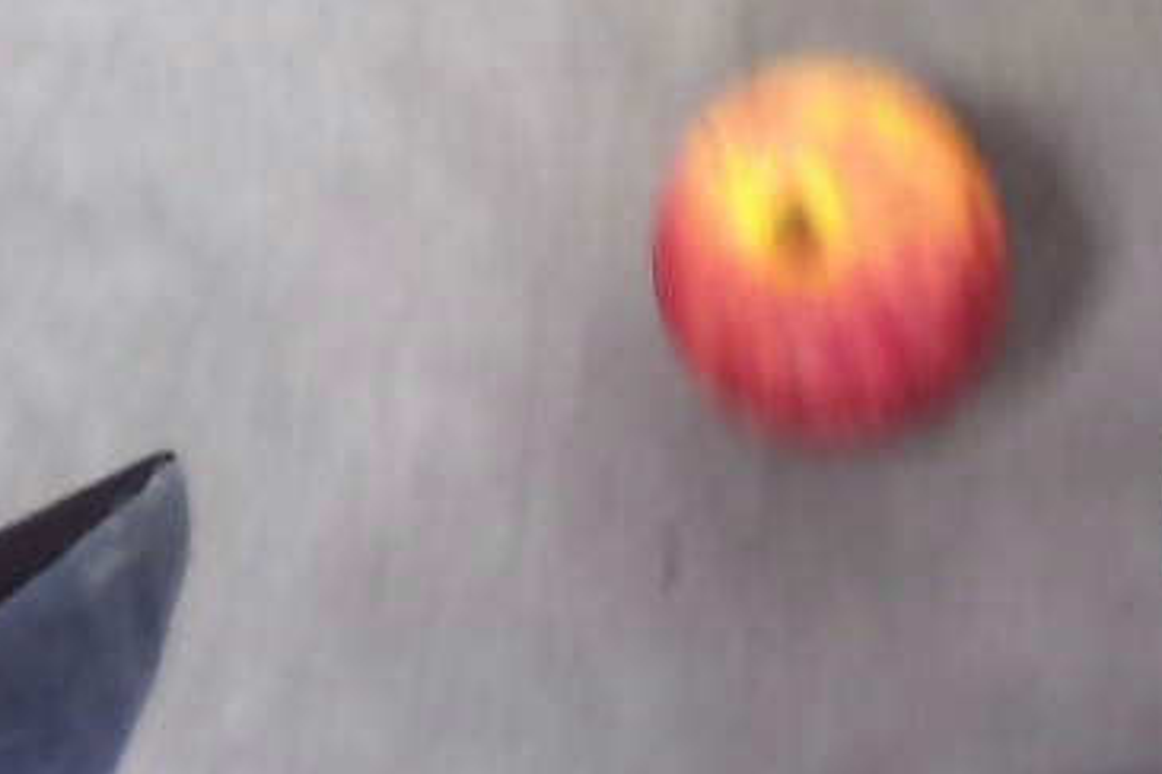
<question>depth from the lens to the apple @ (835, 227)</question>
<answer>0.275 m</answer>
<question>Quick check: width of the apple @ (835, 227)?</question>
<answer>0.071 m</answer>
